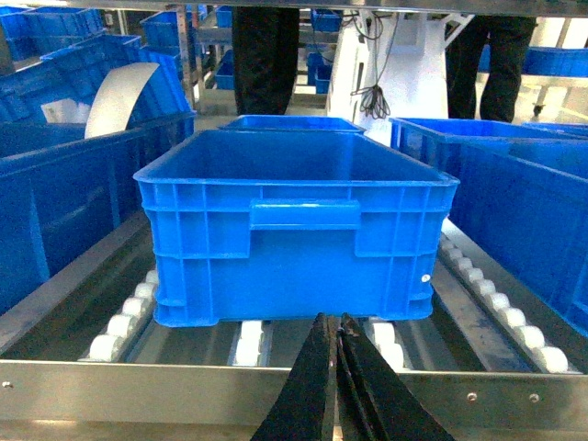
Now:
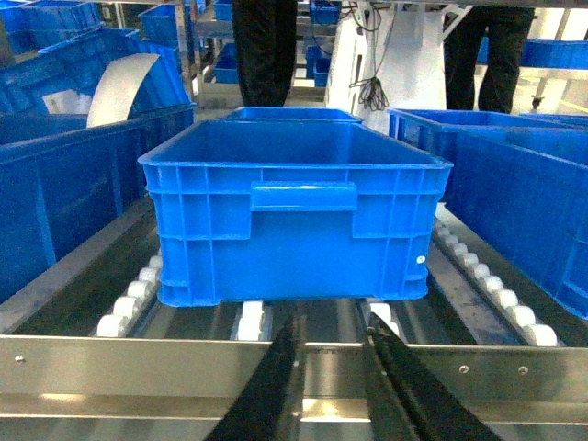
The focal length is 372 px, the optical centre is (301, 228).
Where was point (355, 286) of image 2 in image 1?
[357, 305]
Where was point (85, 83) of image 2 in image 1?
[84, 91]
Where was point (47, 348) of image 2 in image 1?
[36, 373]
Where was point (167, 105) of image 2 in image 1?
[167, 113]
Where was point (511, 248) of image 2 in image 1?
[517, 264]
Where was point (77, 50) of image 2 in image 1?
[76, 58]
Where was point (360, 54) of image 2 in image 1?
[362, 62]
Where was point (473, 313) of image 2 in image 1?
[481, 336]
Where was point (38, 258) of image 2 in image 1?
[30, 273]
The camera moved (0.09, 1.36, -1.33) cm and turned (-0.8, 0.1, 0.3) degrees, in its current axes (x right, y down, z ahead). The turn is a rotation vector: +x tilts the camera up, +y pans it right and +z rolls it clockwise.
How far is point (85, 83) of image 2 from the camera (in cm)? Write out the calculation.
Match in image 1: (84, 91)
Lens distortion: small
Corrected for the turn = (84, 91) rotated by (0.8, -0.1, -0.3) degrees = (81, 86)
Parallax in x = 81 − 85 = -4 px, too small to triangulate
Depth by eye ≈ 77.0 cm
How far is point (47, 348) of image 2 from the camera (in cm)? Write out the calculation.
Match in image 1: (36, 373)
Lens distortion: small
Corrected for the turn = (36, 373) rotated by (0.8, -0.1, -0.3) degrees = (37, 369)
Parallax in y = 369 − 348 = 21 px
Pixels from centre = 369 − 228 = 141 px
Depth = (focal length × move down − pixels from centre × move ahead) / parallax = (372 × 1.36 − 141 × (-1.33)) / 21 = (505.92 − (-187.53)) / 21 = 693.45 / 21 = 33.0 cm
